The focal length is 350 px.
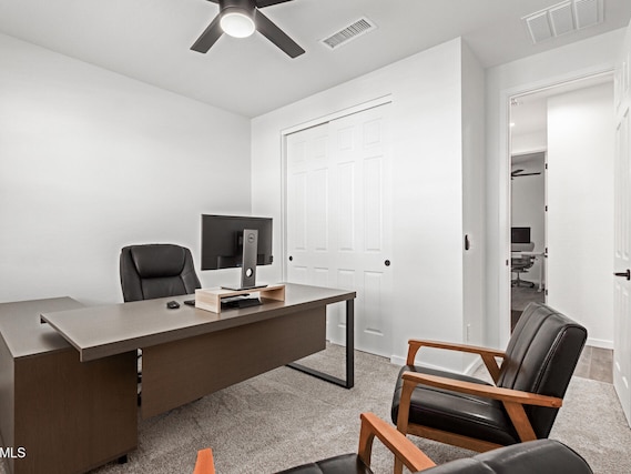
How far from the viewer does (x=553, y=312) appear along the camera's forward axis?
164cm

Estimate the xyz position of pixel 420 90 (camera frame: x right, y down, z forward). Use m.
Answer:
(0.92, -1.29, 3.09)

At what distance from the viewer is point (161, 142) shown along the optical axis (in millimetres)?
3667

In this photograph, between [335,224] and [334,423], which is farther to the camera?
[335,224]

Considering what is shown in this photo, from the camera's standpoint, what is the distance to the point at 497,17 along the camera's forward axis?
261cm

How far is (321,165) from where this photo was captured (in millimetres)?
3955

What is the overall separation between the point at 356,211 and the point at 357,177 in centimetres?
35

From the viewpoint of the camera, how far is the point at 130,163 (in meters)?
3.41

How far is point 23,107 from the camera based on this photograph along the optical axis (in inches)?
108

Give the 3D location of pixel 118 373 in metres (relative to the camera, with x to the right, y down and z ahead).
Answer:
(-0.97, 0.67, 1.67)

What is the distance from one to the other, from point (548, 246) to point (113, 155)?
482 cm

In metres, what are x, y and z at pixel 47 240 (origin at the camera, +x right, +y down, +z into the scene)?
(-2.29, 0.03, 2.86)

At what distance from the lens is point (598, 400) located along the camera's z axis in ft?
8.33

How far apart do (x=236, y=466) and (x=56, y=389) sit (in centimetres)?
92

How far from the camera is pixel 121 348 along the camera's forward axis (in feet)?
4.57

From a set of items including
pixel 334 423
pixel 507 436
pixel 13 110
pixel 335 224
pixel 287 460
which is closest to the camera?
pixel 507 436

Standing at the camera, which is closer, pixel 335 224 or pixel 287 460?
pixel 287 460

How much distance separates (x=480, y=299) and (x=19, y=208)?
4.05 m

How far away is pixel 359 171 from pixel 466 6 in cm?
157

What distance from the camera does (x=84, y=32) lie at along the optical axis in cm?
265

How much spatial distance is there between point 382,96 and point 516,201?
6532 millimetres

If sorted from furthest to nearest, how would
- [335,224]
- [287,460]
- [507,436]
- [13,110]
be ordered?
[335,224] → [13,110] → [287,460] → [507,436]

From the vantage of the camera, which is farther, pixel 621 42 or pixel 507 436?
pixel 621 42
